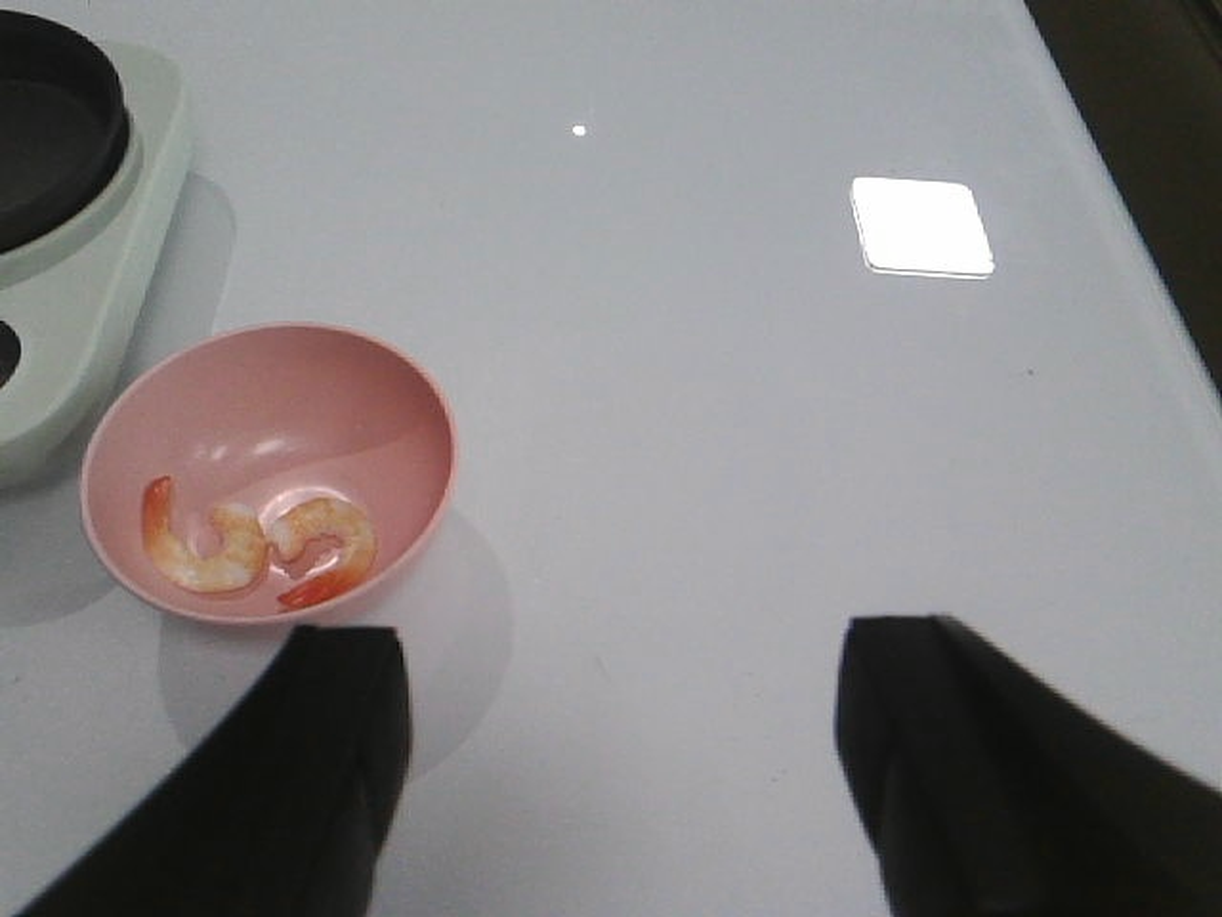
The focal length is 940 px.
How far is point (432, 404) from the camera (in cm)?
37.8
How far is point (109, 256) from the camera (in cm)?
39.9
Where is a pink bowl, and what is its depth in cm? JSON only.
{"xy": [270, 419], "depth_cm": 40.1}
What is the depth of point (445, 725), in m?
0.363
